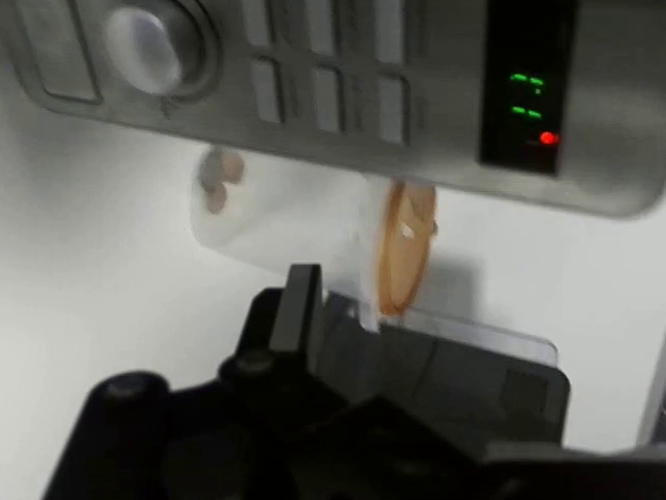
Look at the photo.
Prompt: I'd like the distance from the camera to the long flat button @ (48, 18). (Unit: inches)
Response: about 10.1 in

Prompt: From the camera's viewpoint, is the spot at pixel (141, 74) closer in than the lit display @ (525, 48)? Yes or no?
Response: no

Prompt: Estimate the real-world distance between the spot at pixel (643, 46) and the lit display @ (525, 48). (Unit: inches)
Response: about 1.2 in

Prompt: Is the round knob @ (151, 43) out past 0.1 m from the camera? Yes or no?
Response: yes

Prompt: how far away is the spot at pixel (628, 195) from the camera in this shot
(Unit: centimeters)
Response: about 20.5 cm

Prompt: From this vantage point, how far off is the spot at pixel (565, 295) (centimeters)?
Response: about 75.7 cm

